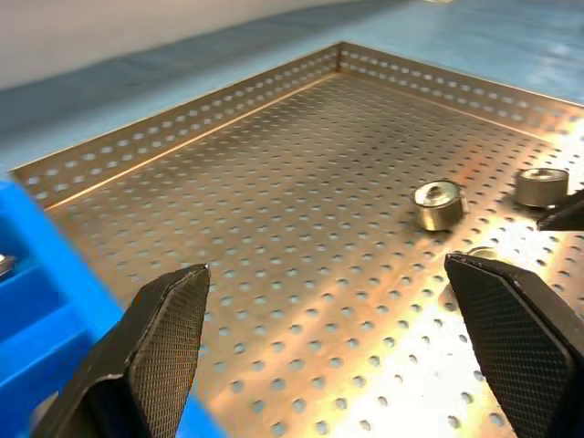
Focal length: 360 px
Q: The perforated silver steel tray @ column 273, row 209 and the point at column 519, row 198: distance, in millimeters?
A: 206 millimeters
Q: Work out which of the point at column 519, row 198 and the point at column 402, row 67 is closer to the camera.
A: the point at column 519, row 198
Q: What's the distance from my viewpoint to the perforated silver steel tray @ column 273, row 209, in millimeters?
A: 299 millimeters
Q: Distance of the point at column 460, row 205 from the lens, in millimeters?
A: 270 millimeters
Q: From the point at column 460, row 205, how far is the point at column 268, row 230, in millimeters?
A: 147 millimeters
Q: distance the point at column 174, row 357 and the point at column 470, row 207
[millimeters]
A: 286 millimeters
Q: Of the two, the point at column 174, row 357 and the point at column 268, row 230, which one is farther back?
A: the point at column 268, row 230
